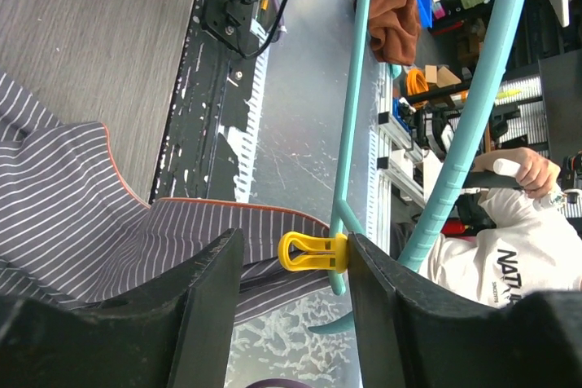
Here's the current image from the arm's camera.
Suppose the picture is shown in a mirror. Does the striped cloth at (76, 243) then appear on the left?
no
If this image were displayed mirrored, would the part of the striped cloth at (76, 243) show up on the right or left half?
right
